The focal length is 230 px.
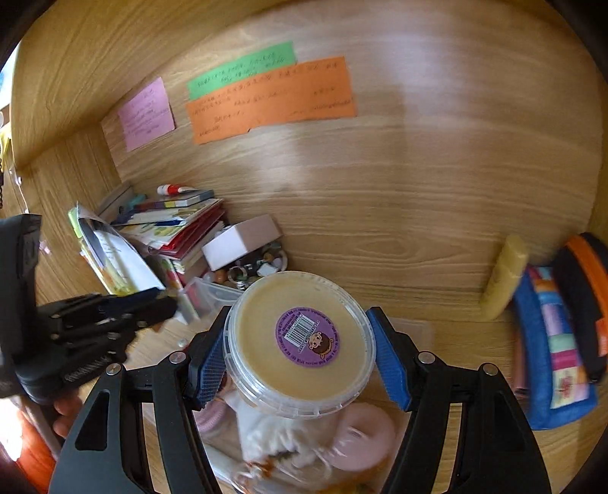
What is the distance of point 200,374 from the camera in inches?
2.64

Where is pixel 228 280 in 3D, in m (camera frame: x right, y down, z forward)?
(-0.087, 0.035, 0.275)

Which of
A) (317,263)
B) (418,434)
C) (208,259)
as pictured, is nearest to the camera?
(418,434)

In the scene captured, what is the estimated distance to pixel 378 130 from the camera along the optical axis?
0.627 ft

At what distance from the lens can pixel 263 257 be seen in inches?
11.26

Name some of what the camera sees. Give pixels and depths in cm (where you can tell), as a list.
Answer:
- yellow tube [502,281]
- purple sticker [300,342]: 9.2 cm

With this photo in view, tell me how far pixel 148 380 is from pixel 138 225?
0.28m

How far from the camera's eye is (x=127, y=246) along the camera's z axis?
233 millimetres

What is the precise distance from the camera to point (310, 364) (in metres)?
0.09

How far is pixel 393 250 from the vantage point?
26.4 centimetres

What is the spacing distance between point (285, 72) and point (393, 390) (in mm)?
256

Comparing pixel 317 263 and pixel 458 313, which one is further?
pixel 317 263

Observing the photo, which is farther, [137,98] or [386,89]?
[137,98]

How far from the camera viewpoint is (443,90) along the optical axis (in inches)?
5.54

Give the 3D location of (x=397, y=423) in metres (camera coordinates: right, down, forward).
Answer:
(0.081, 0.144, 0.145)

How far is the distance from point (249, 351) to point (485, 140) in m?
0.25

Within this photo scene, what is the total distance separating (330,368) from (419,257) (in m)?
0.21

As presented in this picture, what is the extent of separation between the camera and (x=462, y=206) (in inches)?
7.84
